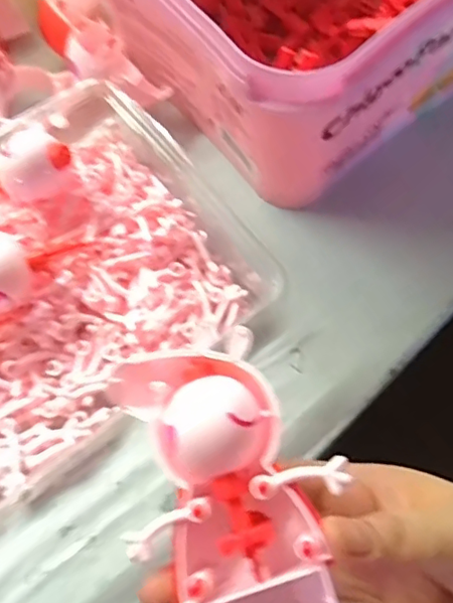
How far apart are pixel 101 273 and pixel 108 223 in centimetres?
2.6

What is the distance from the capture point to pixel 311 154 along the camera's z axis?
10.38 inches

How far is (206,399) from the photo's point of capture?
0.668ft

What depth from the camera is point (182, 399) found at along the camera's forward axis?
204mm

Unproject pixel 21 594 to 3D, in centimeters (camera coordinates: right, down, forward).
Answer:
(-8.5, 12.0, 25.5)

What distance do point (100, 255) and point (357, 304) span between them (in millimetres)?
135

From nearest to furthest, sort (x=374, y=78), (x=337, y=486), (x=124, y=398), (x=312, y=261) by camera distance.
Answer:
(x=337, y=486), (x=124, y=398), (x=374, y=78), (x=312, y=261)

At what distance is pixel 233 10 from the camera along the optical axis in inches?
13.63

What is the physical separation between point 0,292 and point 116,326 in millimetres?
55

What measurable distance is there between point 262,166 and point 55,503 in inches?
7.33

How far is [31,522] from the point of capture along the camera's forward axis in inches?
10.36

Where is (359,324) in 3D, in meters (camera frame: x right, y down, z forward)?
(0.068, 0.010, 0.290)

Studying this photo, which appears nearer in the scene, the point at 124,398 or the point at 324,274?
the point at 124,398

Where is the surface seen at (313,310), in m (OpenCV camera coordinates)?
(0.045, 0.003, 0.295)

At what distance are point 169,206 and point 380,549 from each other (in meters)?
0.177

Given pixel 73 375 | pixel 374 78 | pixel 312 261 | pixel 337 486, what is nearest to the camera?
pixel 337 486

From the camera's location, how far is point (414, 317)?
0.289 m

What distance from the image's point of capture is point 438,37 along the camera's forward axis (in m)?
0.264

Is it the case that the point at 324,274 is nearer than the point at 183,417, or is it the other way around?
the point at 183,417

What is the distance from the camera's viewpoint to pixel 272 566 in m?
0.204

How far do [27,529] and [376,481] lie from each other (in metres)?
0.151

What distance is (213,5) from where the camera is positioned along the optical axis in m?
0.342

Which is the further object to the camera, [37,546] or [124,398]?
[37,546]
